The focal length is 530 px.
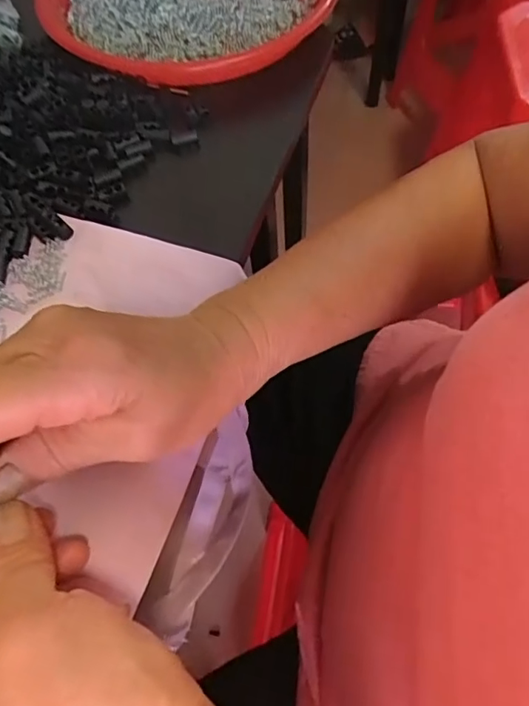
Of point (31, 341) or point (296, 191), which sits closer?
point (31, 341)

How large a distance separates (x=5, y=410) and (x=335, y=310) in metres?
0.16

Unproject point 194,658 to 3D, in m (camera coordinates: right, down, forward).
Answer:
(-0.107, 0.473, 0.871)

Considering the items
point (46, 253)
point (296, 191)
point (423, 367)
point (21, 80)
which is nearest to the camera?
point (46, 253)

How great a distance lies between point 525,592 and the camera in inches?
6.87

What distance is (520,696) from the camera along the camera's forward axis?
16.3 centimetres

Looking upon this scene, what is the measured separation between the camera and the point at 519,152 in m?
0.28

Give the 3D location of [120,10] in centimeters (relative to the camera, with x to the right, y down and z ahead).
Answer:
(-11.4, -27.2, 40.9)

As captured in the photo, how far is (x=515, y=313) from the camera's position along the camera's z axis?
0.22 meters

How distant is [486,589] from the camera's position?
187 millimetres

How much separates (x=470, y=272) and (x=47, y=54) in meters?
0.34

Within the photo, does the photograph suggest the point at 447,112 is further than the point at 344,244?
Yes

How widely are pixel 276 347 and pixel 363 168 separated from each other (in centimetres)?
151.5

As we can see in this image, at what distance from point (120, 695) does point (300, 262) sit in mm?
191

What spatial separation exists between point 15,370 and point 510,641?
7.23 inches

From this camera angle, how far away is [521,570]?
0.18 m

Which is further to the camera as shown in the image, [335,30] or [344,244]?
[335,30]

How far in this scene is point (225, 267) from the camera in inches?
12.29

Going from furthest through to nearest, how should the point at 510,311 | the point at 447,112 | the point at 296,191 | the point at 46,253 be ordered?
1. the point at 447,112
2. the point at 296,191
3. the point at 46,253
4. the point at 510,311

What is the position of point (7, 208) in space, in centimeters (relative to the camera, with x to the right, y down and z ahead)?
(-15.8, -8.9, 32.7)

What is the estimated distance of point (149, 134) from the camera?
359 millimetres

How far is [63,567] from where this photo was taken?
0.22 meters

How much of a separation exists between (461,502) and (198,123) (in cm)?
30.3
